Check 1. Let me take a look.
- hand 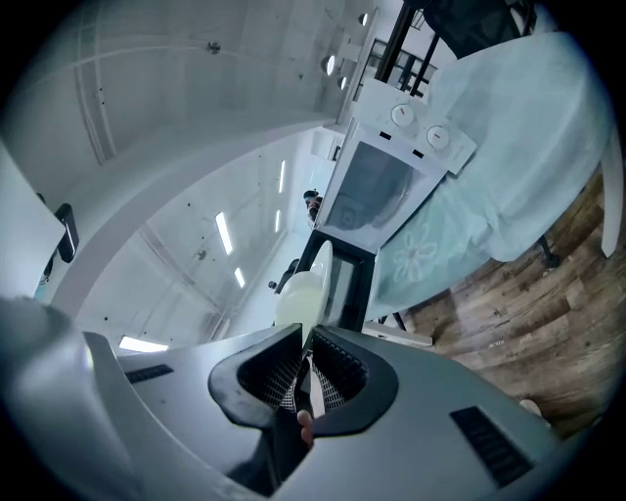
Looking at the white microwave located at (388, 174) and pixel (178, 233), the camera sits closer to the white microwave located at (388, 174).
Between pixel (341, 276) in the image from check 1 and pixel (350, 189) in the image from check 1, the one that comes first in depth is pixel (350, 189) in the image from check 1.
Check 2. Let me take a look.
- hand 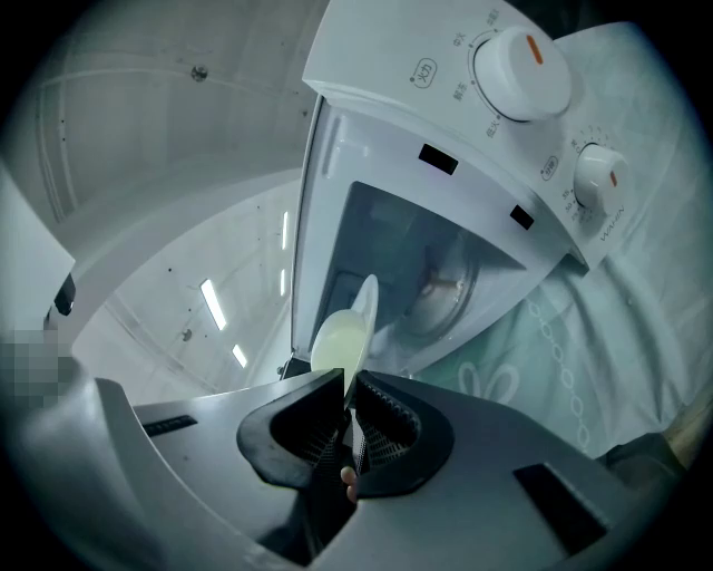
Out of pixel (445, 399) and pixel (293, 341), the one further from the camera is pixel (293, 341).
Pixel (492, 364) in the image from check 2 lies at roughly 0.142 m from the camera.
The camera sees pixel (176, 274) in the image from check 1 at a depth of 2.569 m.
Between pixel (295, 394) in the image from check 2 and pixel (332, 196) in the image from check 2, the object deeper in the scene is pixel (332, 196) in the image from check 2.
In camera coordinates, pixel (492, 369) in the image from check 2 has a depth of 0.140 m.
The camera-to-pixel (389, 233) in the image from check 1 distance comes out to 0.414 m.
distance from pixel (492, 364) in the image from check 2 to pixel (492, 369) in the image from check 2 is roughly 0.006 m
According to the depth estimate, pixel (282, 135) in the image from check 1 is 2.043 m from the camera.
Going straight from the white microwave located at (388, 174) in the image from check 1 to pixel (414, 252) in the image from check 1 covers 0.194 m.
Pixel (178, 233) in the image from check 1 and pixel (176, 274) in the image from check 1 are 0.942 m apart.
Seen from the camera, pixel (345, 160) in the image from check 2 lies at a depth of 0.084 m.
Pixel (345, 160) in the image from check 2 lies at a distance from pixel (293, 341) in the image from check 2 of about 0.264 m.
